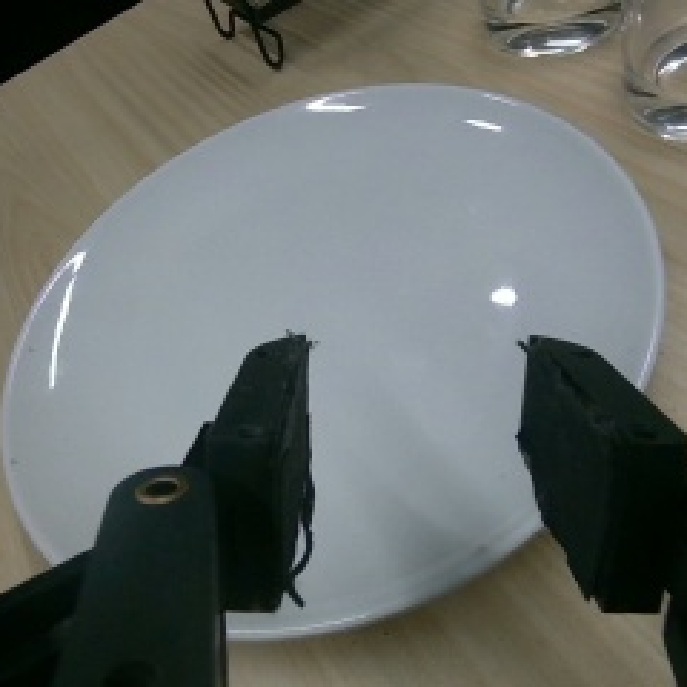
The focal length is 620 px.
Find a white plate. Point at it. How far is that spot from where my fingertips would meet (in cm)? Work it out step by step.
Where the fingertips would meet: at (411, 390), depth ≈ 11.2 cm
White plate: at (402, 221), depth ≈ 22.0 cm
Forward = object depth - fingertip depth = 22.0 - 11.2 = 10.8 cm
Right of the fingertips ≈ 0.6 cm
Down from the fingertips ≈ -5.2 cm
Total distance = sqrt(forward^2 + right^2 + down^2) = sqrt(10.8^2 + 0.6^2 + (-5.2)^2) = 12.0 cm
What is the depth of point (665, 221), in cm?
19.8
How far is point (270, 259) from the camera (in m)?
0.228
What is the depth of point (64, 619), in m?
0.066
